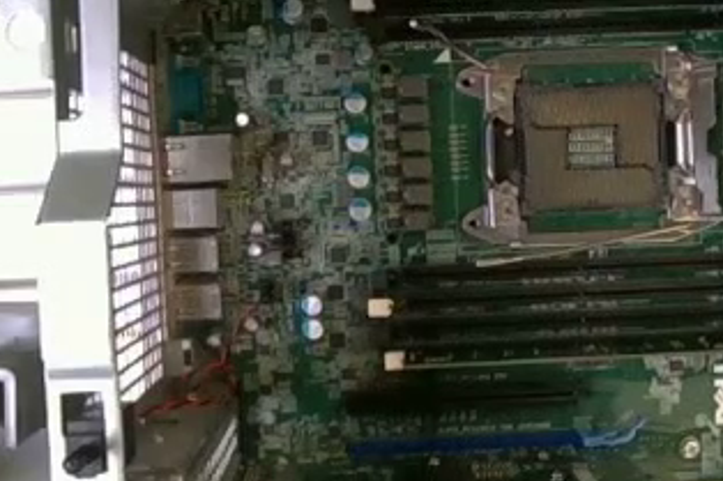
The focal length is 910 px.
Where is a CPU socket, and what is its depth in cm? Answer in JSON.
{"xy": [597, 155], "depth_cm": 35.7}
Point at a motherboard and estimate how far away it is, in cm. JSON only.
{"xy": [565, 201], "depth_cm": 35.6}
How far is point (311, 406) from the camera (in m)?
0.360
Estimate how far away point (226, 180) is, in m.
0.333
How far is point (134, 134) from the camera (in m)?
0.251
